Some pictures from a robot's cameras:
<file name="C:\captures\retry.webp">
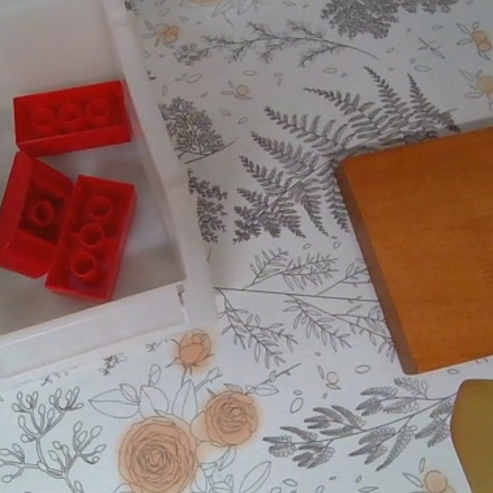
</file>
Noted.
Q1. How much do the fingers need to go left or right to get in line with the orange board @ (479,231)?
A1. right 153 millimeters

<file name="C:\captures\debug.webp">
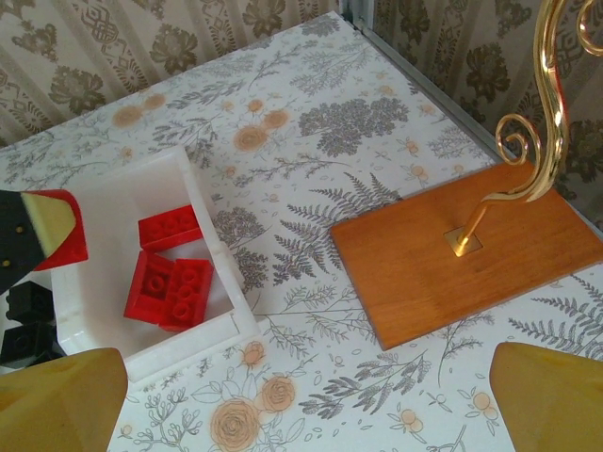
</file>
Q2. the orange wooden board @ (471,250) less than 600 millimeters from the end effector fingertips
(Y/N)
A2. Y

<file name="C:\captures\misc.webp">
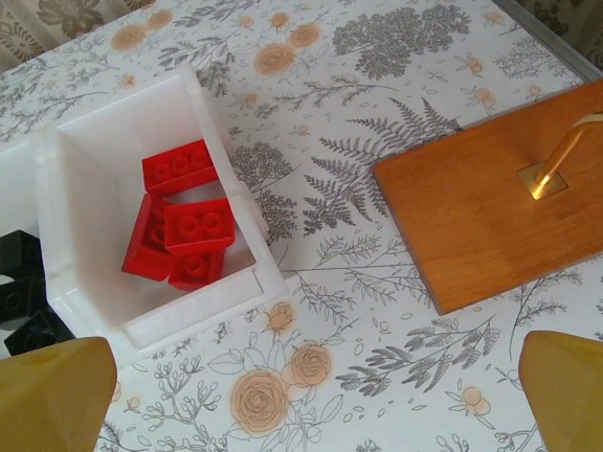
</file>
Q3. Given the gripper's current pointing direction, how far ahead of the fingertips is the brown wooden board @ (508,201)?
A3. 188 millimeters

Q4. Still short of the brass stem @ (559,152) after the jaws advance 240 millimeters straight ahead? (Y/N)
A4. N

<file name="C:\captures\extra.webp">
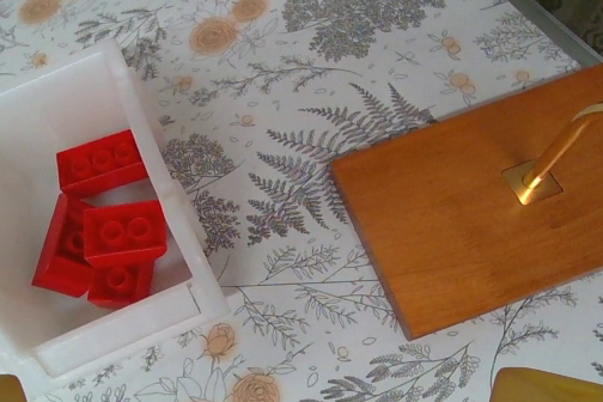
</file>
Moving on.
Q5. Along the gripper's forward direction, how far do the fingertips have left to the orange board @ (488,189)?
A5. 191 millimeters

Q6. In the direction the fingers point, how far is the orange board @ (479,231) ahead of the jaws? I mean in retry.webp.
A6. 172 millimeters

